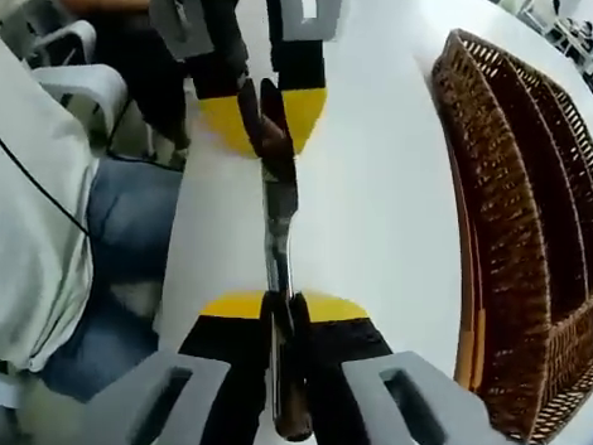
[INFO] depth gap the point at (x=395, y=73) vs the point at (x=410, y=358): 135 millimeters.
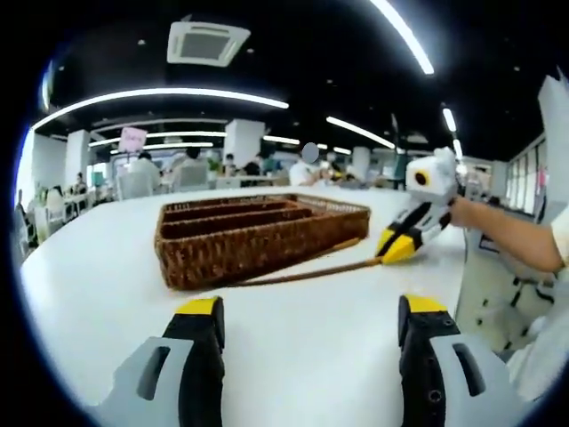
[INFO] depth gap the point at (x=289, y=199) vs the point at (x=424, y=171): 293 millimeters.
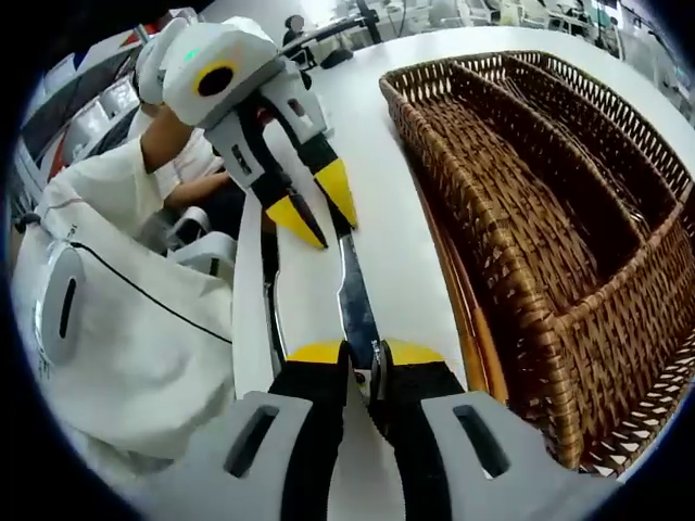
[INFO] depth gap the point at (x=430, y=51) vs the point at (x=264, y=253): 141 millimeters.
